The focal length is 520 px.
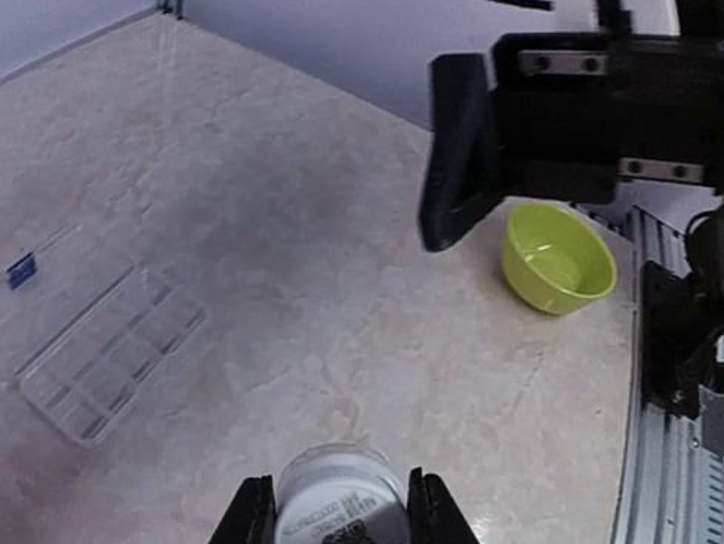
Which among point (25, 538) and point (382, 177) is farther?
point (382, 177)

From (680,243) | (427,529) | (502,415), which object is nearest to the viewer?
(427,529)

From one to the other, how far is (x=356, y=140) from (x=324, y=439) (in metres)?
0.333

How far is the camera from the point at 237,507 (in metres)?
0.081

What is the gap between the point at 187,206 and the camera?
1.363 ft

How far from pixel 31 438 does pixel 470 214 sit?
27.5 cm

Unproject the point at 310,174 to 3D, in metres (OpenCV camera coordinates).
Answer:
(-0.049, -0.092, 0.488)

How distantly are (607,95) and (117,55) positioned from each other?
1.847 ft

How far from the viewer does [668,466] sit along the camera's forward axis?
375 mm

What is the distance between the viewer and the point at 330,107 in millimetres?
577

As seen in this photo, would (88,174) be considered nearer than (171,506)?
No

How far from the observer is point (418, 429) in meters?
0.346

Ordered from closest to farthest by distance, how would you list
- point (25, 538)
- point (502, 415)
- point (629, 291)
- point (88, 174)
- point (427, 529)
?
point (427, 529) < point (25, 538) < point (502, 415) < point (88, 174) < point (629, 291)

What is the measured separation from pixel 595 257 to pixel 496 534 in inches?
10.98

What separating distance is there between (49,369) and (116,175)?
194 millimetres

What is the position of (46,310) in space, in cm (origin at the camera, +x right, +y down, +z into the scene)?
(-21.7, 2.9, 31.6)

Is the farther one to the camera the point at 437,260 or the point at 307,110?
the point at 307,110

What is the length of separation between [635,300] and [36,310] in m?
0.553

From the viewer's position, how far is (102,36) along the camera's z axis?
559 millimetres

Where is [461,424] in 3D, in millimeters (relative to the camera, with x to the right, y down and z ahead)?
(71, 108, 357)

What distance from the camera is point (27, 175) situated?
1.260ft

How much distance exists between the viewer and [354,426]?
33.4 cm

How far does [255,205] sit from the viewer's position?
0.440 m
